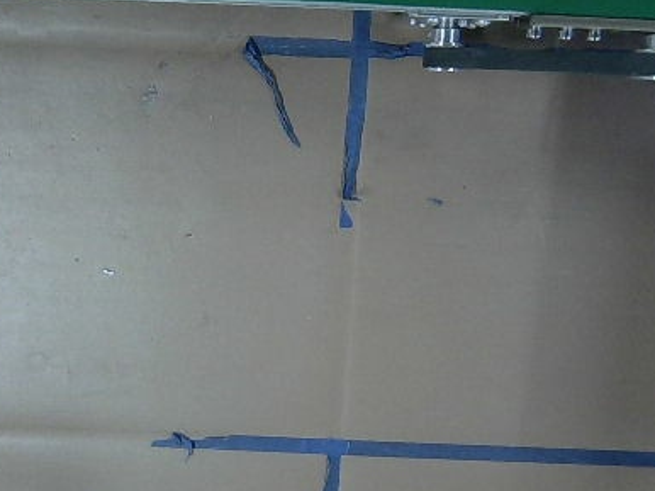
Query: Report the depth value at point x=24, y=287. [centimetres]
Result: about 46.2 centimetres
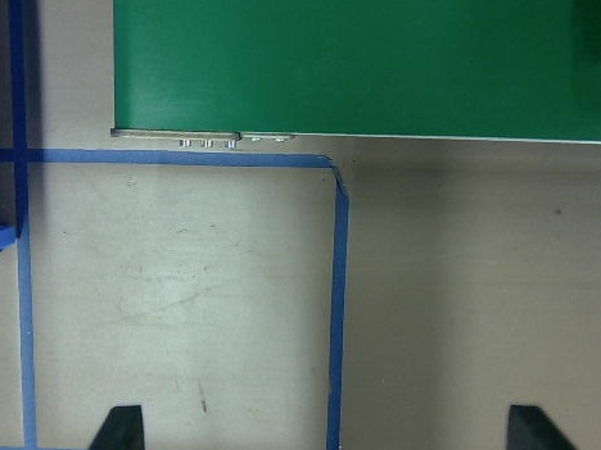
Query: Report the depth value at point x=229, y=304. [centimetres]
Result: about 45.7 centimetres
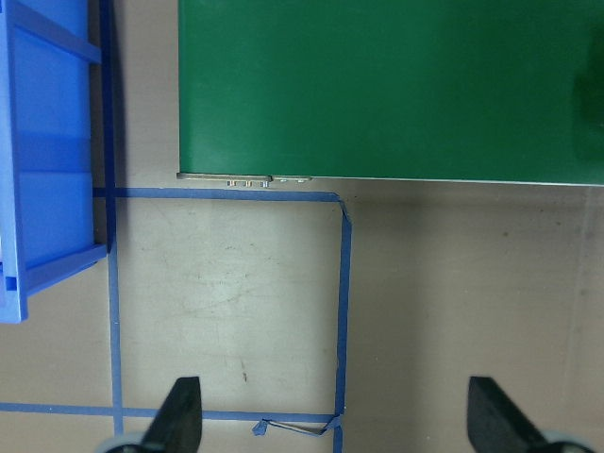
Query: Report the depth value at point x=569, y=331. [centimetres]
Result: about 45.5 centimetres
